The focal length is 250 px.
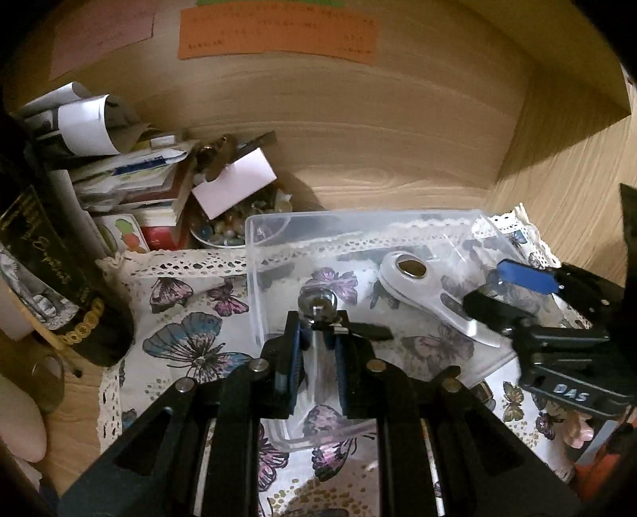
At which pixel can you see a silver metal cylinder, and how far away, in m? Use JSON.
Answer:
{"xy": [319, 314], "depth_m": 0.109}

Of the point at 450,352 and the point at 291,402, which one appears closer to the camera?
the point at 291,402

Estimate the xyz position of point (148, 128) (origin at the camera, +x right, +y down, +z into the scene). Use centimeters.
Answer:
(-17.4, -13.1, 17.9)

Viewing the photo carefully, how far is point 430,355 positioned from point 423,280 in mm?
69

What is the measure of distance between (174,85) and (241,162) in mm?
124

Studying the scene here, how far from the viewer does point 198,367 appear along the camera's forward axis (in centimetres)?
15.6

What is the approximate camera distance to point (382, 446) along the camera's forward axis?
4.6 centimetres

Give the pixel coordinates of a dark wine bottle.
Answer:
(44, 255)

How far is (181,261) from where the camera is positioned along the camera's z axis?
188 mm

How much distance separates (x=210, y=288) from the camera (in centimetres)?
20.3

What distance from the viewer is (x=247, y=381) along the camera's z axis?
68mm

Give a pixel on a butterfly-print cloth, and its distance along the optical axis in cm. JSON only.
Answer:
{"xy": [187, 342], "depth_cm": 16.6}

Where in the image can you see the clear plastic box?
(255, 278)

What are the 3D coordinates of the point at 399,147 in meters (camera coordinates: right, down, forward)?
(0.111, -0.149, 0.296)

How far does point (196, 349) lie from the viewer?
0.540 feet

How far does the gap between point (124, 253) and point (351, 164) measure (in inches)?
10.82

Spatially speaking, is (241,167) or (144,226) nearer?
(144,226)

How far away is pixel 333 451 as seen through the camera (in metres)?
0.13

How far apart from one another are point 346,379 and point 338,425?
105 mm

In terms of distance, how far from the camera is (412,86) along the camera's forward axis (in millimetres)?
233
